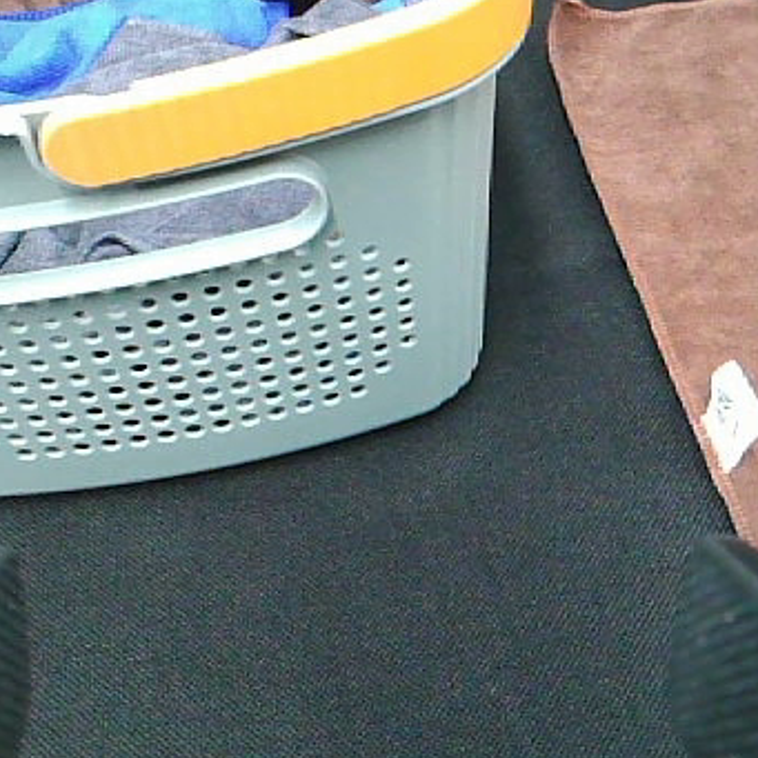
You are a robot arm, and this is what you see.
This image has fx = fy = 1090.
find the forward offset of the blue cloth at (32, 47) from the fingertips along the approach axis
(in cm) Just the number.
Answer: 39.9
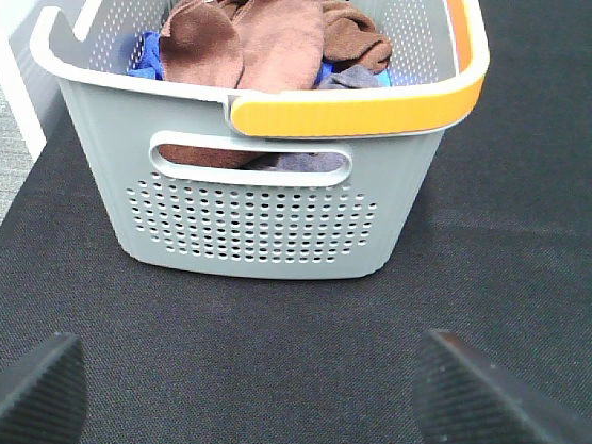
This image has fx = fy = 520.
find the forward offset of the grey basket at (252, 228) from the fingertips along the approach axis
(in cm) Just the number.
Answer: 24.5
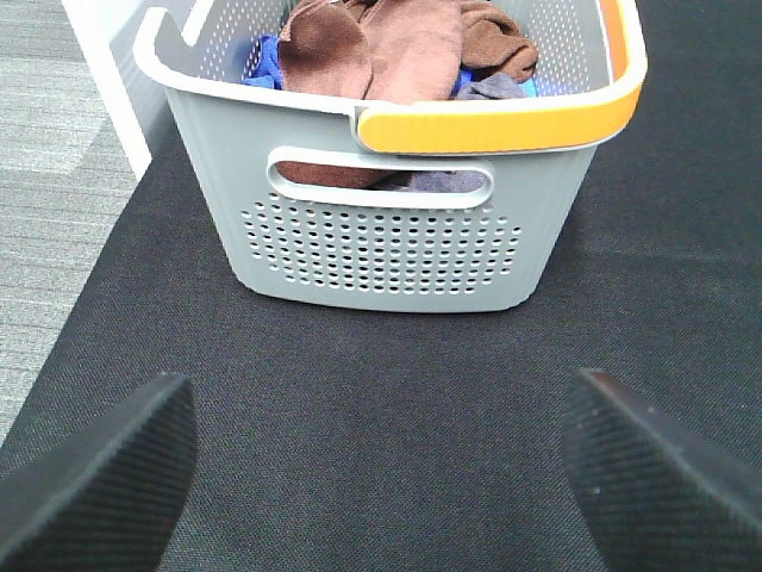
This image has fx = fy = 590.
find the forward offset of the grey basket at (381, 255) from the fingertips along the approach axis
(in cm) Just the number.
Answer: 24.5
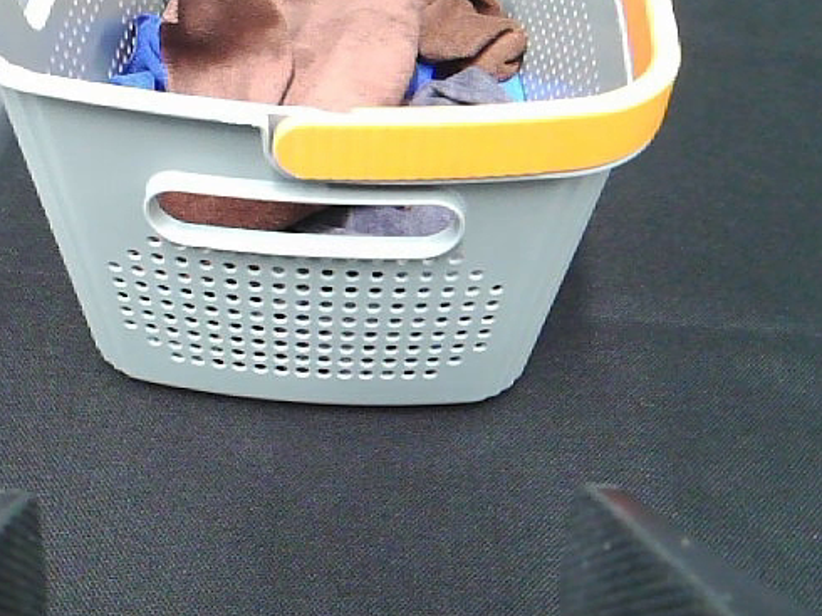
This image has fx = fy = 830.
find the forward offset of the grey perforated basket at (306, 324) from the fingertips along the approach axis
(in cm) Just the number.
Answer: 24.5
